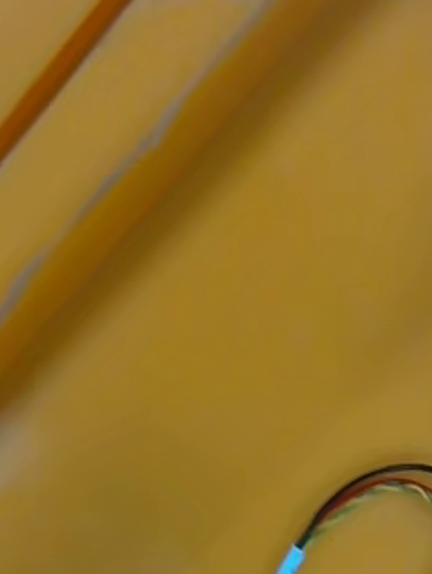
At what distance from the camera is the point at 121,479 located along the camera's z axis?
204 mm

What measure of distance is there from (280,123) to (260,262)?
0.04 metres

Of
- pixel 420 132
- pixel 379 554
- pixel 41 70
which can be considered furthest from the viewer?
pixel 379 554

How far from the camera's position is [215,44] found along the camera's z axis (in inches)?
4.79

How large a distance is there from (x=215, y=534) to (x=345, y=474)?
4.2 cm

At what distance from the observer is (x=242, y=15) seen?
12.1cm

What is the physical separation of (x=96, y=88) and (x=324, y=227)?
0.08 meters

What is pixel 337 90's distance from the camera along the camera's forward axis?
184mm

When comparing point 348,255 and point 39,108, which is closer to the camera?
point 39,108

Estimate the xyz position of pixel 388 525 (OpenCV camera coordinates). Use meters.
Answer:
(0.051, 0.070, 0.204)

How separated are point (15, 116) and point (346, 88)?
9.1 centimetres

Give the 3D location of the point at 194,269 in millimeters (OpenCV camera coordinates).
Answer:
(-5, -4, 193)

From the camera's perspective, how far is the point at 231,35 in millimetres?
121

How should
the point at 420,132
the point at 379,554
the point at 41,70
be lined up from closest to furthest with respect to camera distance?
the point at 41,70 < the point at 420,132 < the point at 379,554

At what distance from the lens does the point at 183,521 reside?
206 millimetres

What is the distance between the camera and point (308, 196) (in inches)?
7.44

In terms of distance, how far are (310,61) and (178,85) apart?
7.0 cm

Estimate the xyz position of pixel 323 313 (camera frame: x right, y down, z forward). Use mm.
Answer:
(29, 7, 194)

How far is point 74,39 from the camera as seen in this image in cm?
12.2

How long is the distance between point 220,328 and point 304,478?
50 millimetres

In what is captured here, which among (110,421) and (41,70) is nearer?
(41,70)

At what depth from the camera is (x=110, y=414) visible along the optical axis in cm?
20.1
